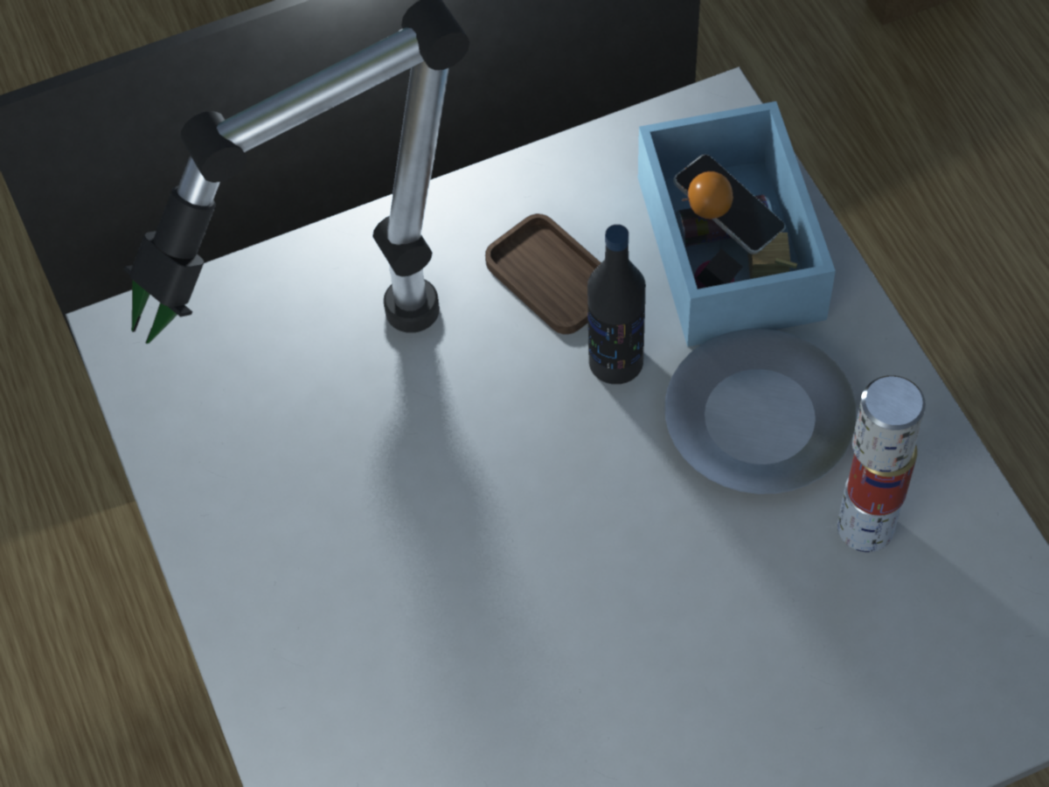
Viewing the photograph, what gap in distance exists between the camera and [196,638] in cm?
253.1

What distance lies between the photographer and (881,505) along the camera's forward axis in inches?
95.92

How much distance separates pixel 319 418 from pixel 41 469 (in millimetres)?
1102

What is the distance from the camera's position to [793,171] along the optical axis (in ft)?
8.963

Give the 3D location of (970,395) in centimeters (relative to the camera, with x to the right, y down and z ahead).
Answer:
(82.0, 0.4, 361.9)

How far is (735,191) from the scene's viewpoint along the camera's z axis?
2778mm

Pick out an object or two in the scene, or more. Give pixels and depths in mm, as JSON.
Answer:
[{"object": "block", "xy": [719, 270], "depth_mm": 2680}, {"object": "can", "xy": [888, 423], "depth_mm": 2279}]

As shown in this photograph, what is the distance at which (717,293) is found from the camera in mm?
2632

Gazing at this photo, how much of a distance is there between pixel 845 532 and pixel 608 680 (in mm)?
363

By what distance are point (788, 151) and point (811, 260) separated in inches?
6.31

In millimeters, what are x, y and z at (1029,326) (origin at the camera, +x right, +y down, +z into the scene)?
(947, -125, 3692)

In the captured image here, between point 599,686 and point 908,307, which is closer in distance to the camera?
point 599,686

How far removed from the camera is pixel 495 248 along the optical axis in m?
2.814

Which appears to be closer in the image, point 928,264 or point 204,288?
point 204,288

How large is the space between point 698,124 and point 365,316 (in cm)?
54.2

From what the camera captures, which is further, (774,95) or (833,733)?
(774,95)

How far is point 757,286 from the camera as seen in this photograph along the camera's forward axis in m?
2.637

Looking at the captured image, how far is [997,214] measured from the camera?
382.7 centimetres
